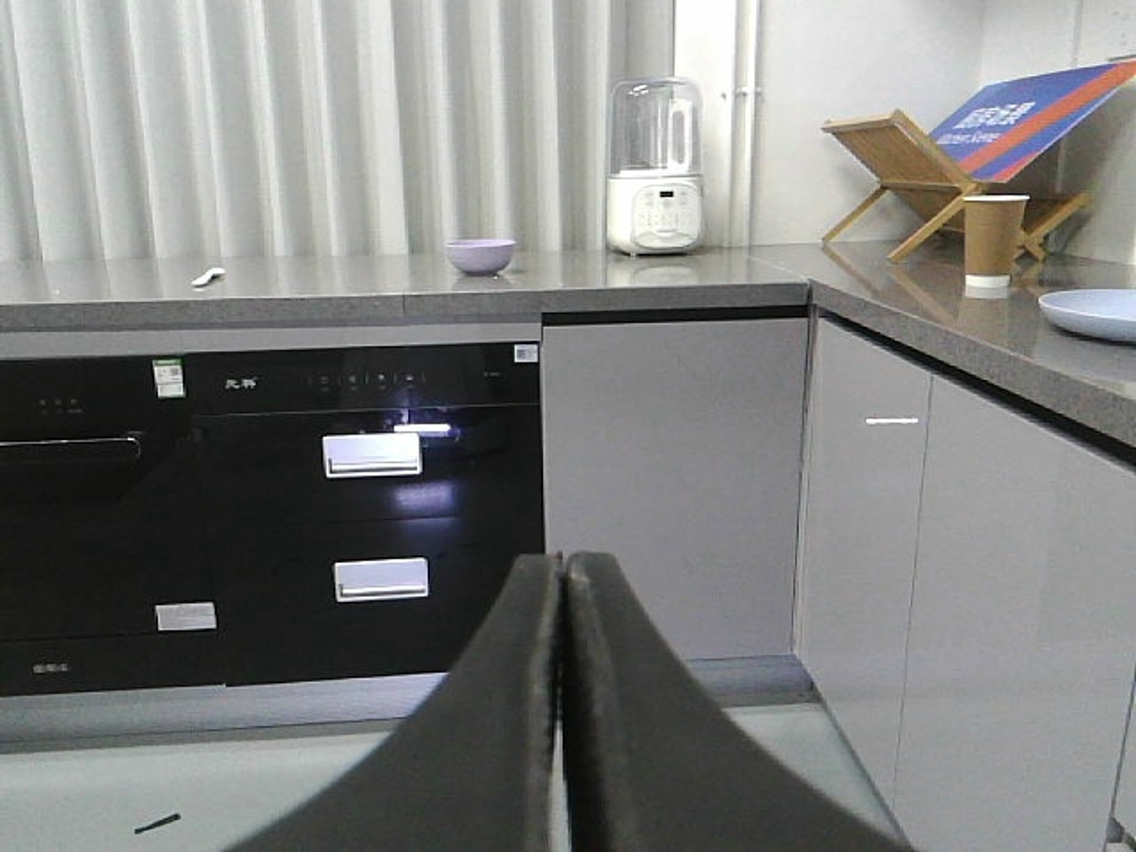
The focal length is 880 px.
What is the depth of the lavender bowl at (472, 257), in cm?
159.5
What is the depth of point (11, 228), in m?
1.998
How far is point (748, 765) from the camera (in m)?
0.070
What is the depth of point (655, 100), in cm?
184.9
